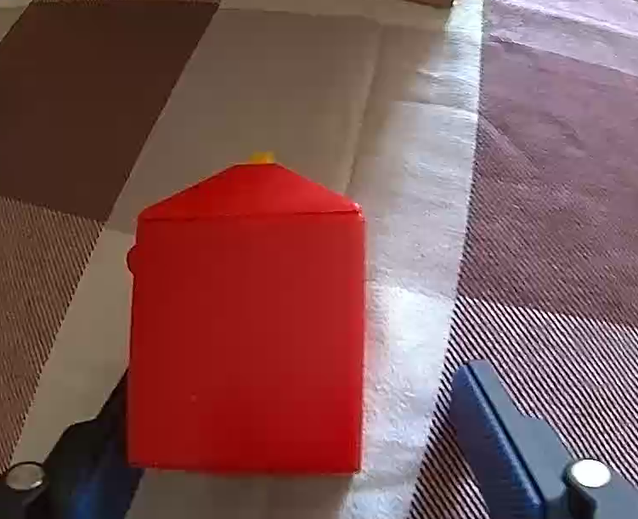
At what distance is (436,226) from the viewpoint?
0.135 metres

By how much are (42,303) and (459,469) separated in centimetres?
11.6

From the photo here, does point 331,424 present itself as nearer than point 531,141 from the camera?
Yes

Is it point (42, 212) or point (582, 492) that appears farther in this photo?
point (42, 212)

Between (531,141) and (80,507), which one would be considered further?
(531,141)

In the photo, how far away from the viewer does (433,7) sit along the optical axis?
17.2 cm

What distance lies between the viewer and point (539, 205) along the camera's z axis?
13.7 centimetres

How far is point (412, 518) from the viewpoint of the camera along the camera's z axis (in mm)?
107

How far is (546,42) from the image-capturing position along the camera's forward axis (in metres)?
0.165

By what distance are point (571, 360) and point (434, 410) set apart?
38 millimetres

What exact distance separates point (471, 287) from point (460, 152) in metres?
0.042

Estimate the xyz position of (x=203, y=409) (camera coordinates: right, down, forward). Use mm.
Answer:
(-18, 24, 80)

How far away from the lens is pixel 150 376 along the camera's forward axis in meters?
0.082

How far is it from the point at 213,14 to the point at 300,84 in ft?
0.167

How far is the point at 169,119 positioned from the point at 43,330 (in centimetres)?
7.4

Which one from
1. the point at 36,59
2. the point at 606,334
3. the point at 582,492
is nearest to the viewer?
the point at 582,492

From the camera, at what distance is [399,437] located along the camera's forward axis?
0.114 m

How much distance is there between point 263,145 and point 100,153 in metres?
0.052

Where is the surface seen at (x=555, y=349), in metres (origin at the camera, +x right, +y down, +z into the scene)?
(0.060, 0.023, 0.120)

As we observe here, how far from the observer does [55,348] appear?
12.4 centimetres

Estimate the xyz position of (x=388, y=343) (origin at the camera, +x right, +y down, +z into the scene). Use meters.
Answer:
(0.017, 0.020, 0.123)

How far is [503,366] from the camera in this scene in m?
0.119

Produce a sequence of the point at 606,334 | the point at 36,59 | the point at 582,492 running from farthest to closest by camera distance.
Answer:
1. the point at 36,59
2. the point at 606,334
3. the point at 582,492
